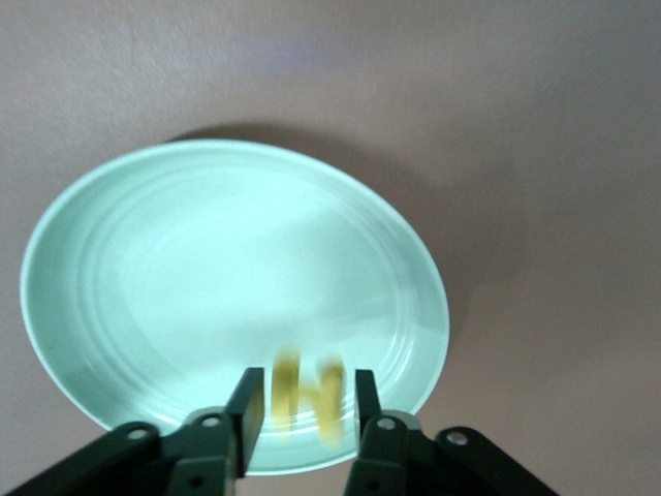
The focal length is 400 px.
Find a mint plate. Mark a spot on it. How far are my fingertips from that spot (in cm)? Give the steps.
Where the fingertips would meet: at (308, 403), depth ≈ 16.4 cm
Mint plate: at (208, 279), depth ≈ 20.1 cm
Forward = object depth − fingertip depth = 20.1 − 16.4 = 3.7 cm
Right of the fingertips ≈ -5.3 cm
Down from the fingertips ≈ -4.9 cm
Straight-line distance = √(forward² + right² + down²) = √(3.7² + (-5.3)² + (-4.9)²) = 8.1 cm
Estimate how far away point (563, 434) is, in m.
0.27
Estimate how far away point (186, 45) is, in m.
0.15
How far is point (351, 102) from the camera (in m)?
0.17
